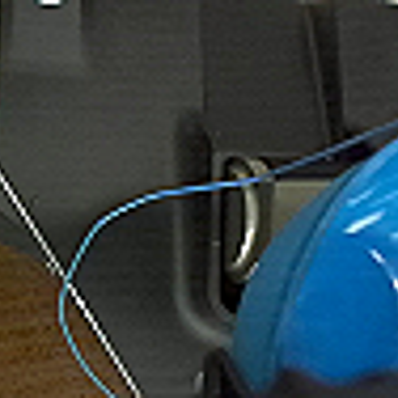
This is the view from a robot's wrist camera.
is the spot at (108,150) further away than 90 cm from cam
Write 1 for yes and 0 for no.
0
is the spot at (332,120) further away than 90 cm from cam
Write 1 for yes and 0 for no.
0
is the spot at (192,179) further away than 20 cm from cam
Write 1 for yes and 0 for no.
1
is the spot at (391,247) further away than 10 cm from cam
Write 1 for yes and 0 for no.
1
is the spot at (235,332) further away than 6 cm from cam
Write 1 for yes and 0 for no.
1
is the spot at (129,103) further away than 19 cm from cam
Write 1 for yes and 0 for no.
1
